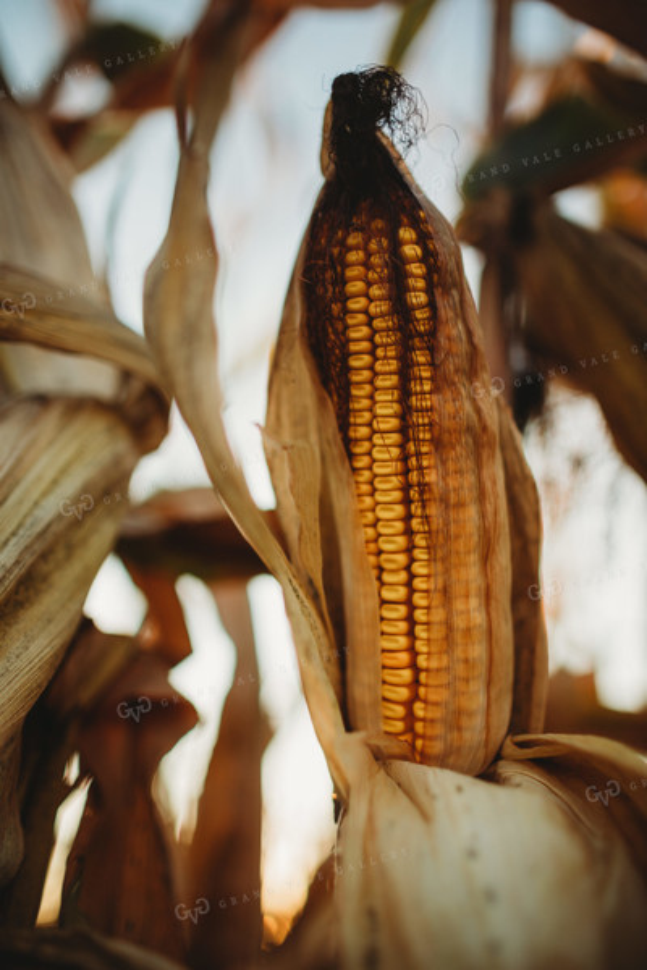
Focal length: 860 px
Could you tell me how long the corn cob is in the real world?
Answer: roughly 179 millimetres
teleop here, will the corn cob fit between the pads at 30 millimetres open?
Answer: no
which one closer to camera, the corn cob or the dried husk leaf seen at (202, 396)?
Answer: the corn cob
Work out how long the corn husk seen at (338, 513) is.
Answer: roughly 197 millimetres
How far should the jaws open to grab the corn husk seen at (338, 513)?
Answer: roughly 67 millimetres
From the camera, how far is the corn husk seen at (338, 513)?
Answer: roughly 259 millimetres
